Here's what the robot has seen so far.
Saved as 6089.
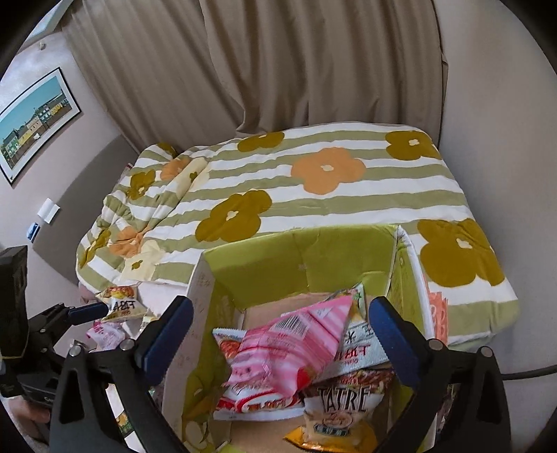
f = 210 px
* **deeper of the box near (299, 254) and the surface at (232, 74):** The surface at (232, 74).
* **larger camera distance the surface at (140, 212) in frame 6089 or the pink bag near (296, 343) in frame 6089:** The surface at (140, 212) in frame 6089.
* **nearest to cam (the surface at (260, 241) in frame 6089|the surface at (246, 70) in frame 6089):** The surface at (260, 241) in frame 6089.
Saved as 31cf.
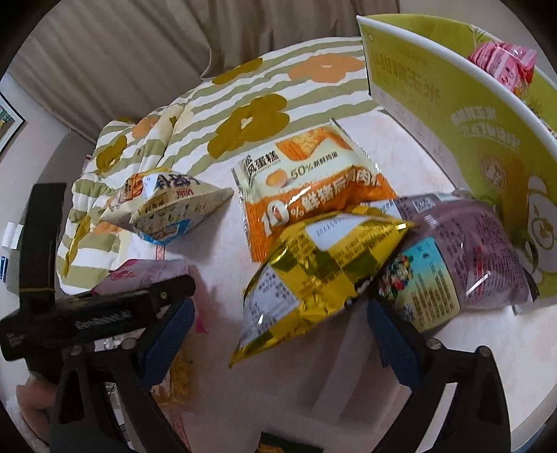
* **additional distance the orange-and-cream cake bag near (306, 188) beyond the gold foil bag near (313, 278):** 3.1 cm.
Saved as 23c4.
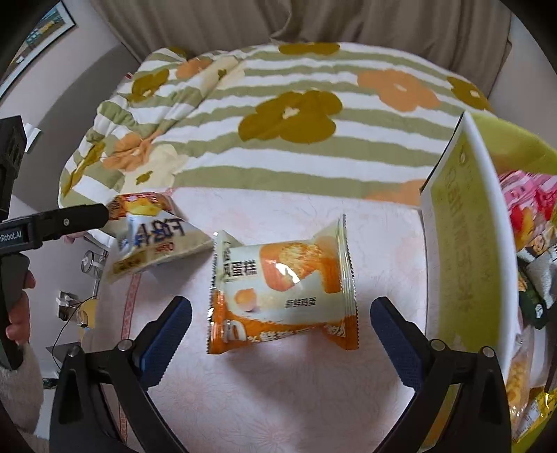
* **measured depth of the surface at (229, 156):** 47.8 cm.
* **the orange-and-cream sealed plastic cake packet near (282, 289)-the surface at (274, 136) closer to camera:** The orange-and-cream sealed plastic cake packet near (282, 289).
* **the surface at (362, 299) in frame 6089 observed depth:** 27.0 cm.
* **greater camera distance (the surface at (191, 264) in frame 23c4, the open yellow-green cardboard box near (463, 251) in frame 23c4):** The surface at (191, 264) in frame 23c4.
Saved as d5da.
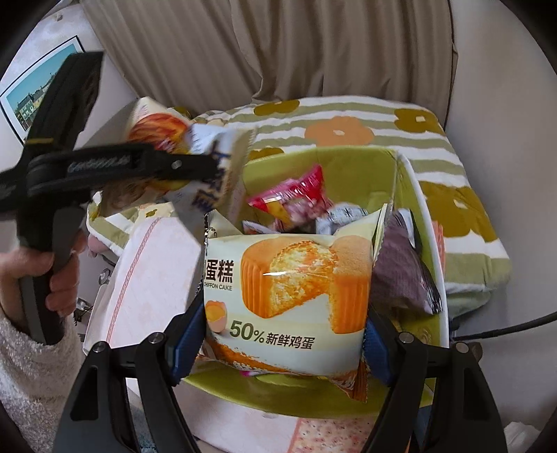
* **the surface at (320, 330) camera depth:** 8.2 cm.
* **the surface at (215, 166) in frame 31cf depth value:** 53.0 cm.
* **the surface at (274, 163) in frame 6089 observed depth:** 90.7 cm.
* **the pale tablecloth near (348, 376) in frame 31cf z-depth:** 13.0 cm.
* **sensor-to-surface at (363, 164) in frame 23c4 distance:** 42.9 cm.
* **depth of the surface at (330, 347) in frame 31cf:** 14.3 cm.
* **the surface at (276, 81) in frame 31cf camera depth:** 65.7 cm.
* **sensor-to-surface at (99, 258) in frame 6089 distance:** 73.5 cm.
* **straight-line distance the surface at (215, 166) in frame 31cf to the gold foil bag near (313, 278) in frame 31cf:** 50.8 cm.
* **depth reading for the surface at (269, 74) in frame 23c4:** 62.6 cm.
